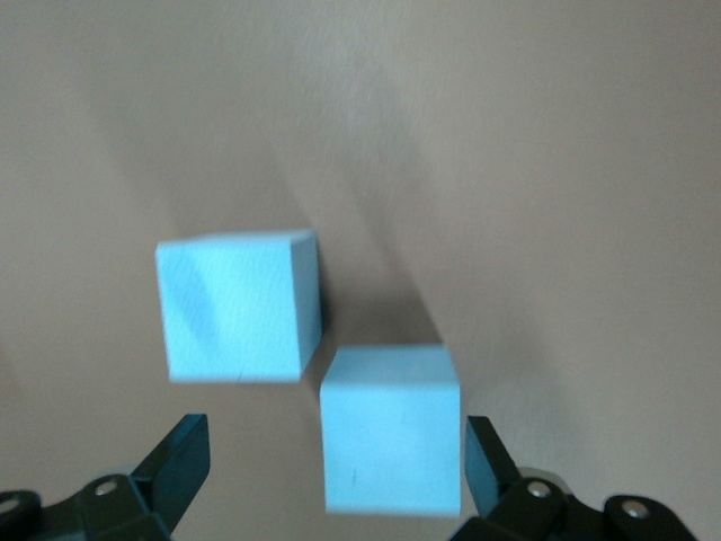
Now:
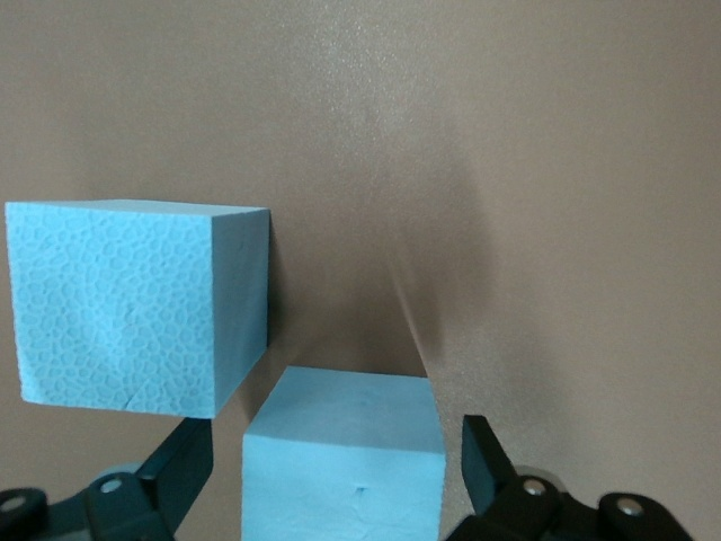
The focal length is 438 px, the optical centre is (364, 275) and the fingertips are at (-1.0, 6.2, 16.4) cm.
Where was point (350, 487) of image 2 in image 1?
[396, 418]
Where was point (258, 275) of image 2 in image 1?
[313, 281]
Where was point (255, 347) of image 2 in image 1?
[315, 335]
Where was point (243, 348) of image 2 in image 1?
[310, 335]
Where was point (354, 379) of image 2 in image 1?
[389, 350]
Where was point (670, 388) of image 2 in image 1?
[630, 334]
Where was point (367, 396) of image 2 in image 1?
[401, 360]
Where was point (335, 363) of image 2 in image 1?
[374, 341]
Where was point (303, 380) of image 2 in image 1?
[353, 355]
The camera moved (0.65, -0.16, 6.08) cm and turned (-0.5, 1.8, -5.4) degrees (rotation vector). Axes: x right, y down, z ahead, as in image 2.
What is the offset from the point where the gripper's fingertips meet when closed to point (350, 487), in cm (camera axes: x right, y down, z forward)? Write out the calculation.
Match in image 1: (396, 418)
Lens distortion: small
Corrected for the turn = (396, 418) rotated by (0.5, -1.8, 5.4) degrees = (369, 415)
Shift in y = 415 - 487 = -72 px
Pixels from centre = 415 - 275 = 140 px
Depth = (focal length * move down - pixels from centre * move ahead) / shift = (438 * (-0.16) - 140 * 6.08) / (-72) = (-70.08 - 851.2) / (-72) = -921.28 / (-72) = 12.8 cm
Right of the camera = (x - centre x) * depth / focal length = (350 - 364) * 12.8 / 438 = -0.4 cm
Down from the camera = (y - centre y) * depth / focal length = (487 - 275) * 12.8 / 438 = 6.2 cm
Offset = (right, down, depth) - fingertips = (-0.4, 6.2, 12.8) - (-1.0, 6.2, 16.4) = (0.6, 0.0, -3.6) cm
Between the fingers? maybe
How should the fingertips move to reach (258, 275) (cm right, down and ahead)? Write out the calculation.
Match in image 1: (313, 281)
Lens distortion: small
Corrected for the turn = (313, 281) rotated by (0.5, -1.8, 5.4) degrees = (299, 272)
Shift in x = 299 - 258 = 41 px
Pixels from centre = 299 - 364 = -65 px
Depth = (focal length * move right - pixels from centre * move ahead) / shift = (438 * 0.65 - (-65) * 6.08) / 41 = (284.7 - (-395.2)) / 41 = 679.9 / 41 = 16.6 cm
Right of the camera = (x - centre x) * depth / focal length = (258 - 364) * 16.6 / 438 = -4.0 cm
Down from the camera = (y - centre y) * depth / focal length = (275 - 275) * 16.6 / 438 = 0.0 cm
Offset = (right, down, depth) - fingertips = (-4.0, 0.0, 16.6) - (-1.0, 6.2, 16.4) = (-3.0, -6.2, 0.2) cm
Between the fingers? no
